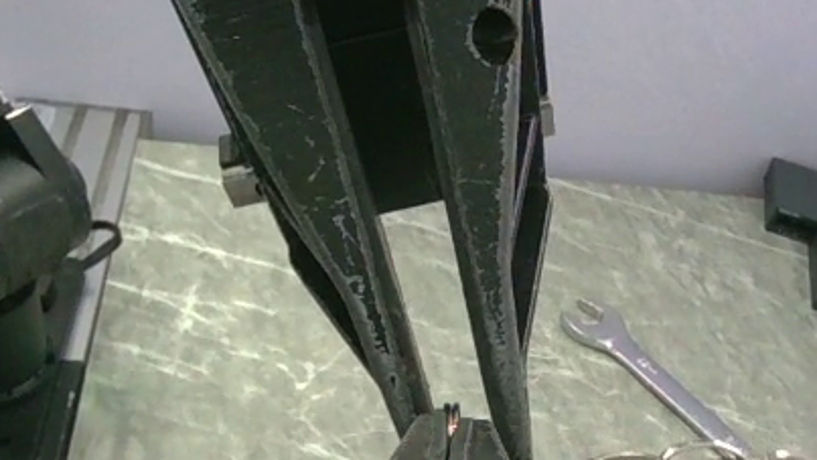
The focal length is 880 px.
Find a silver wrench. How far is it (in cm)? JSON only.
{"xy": [592, 325], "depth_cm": 61.4}
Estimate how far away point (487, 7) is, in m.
0.147
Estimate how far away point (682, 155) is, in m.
0.815
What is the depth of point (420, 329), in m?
0.579
